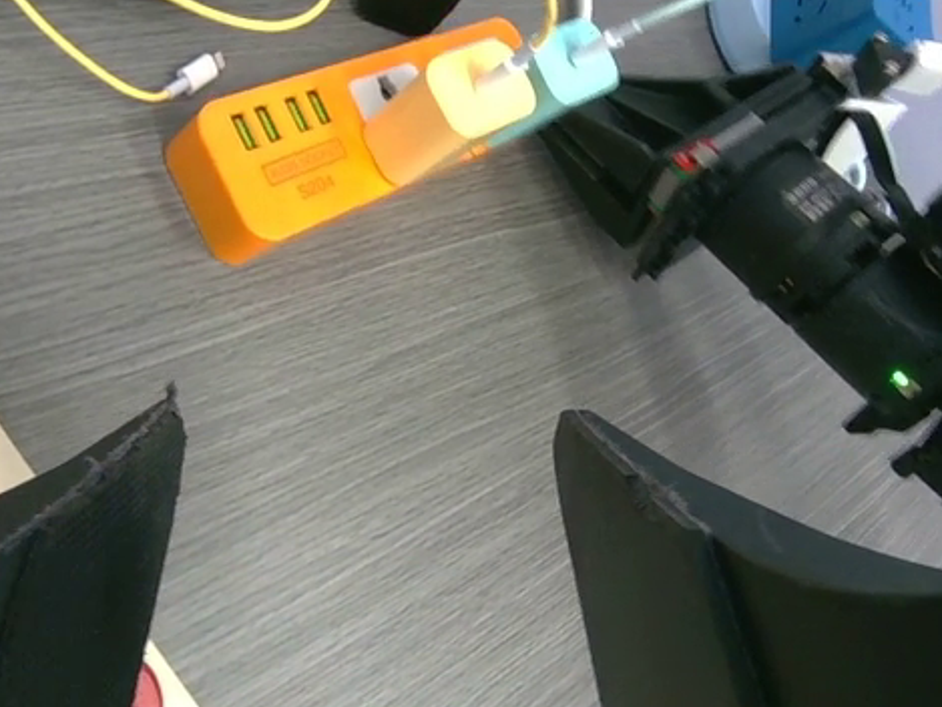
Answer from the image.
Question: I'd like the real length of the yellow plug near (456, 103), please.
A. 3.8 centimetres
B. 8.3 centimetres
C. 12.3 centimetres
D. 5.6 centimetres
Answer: D. 5.6 centimetres

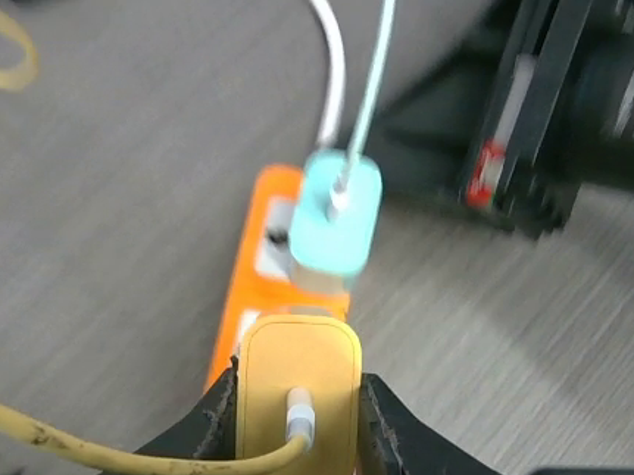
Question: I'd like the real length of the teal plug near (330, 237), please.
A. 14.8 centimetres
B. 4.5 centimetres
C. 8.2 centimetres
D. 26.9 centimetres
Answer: B. 4.5 centimetres

